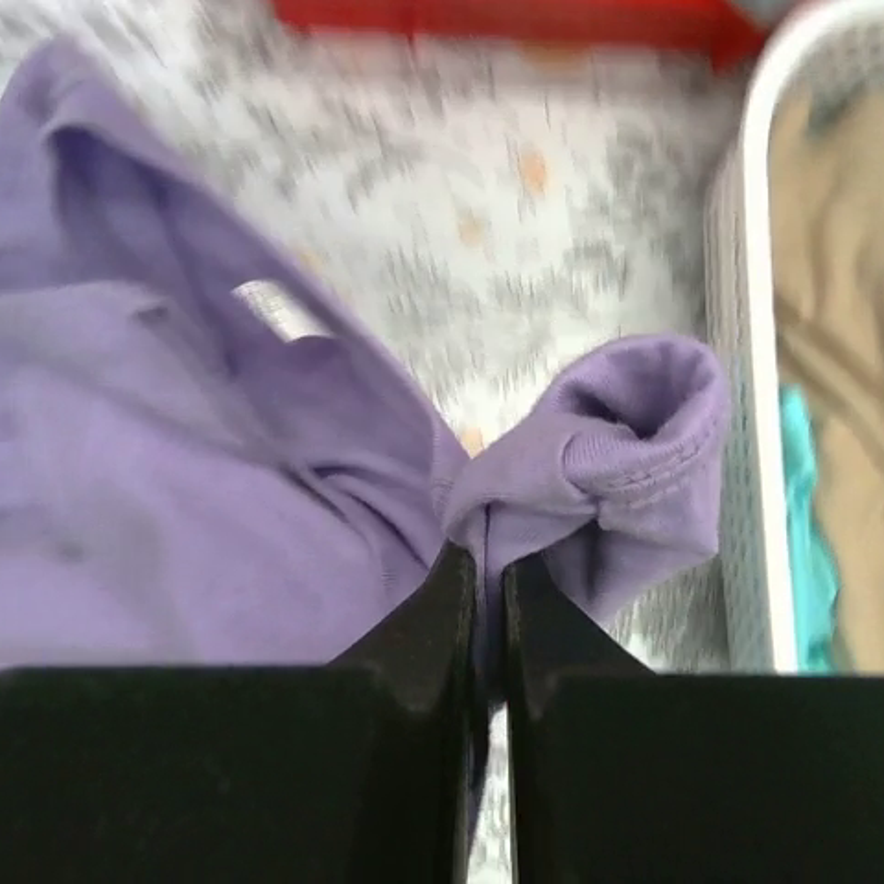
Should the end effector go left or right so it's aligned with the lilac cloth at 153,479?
Left.
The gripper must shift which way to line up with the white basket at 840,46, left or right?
Right.
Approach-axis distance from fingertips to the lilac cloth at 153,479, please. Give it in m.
~0.070 m.
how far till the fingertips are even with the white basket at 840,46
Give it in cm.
~22.6 cm.
